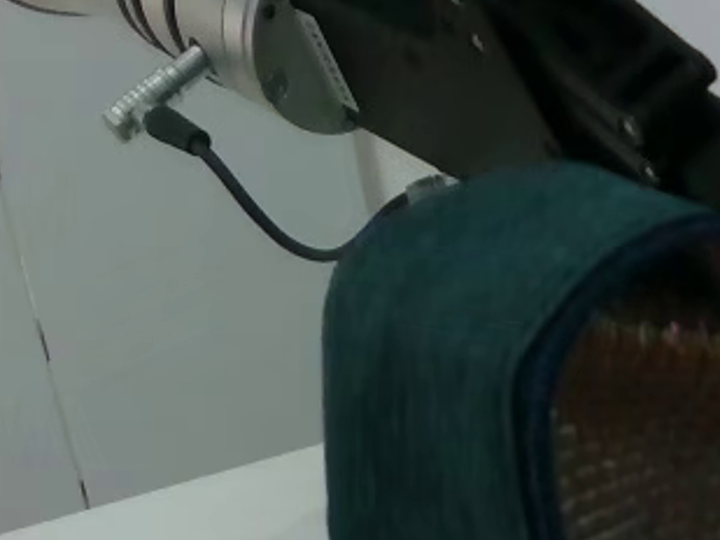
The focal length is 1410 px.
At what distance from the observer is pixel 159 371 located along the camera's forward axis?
4.357 feet

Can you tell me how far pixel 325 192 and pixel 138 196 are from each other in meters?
0.174

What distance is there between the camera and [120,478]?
133.8 centimetres

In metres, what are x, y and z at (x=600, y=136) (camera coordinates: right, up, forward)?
(0.048, 0.027, 0.293)

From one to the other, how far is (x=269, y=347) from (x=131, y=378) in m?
0.134

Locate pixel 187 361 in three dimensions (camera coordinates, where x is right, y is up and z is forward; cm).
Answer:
(-16.4, -8.7, 133.1)

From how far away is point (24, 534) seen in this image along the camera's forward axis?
0.709 meters

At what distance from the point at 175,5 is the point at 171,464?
0.998m

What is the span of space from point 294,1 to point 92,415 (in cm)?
101.0

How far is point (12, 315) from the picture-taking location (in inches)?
51.10

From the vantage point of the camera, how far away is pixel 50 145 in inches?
50.26

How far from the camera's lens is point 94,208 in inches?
50.89

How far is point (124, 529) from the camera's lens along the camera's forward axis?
2.258 ft

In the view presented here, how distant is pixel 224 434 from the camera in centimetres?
134.9

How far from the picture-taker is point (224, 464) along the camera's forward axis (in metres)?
1.353

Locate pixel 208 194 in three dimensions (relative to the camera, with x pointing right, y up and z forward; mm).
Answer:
(-140, 71, 1306)
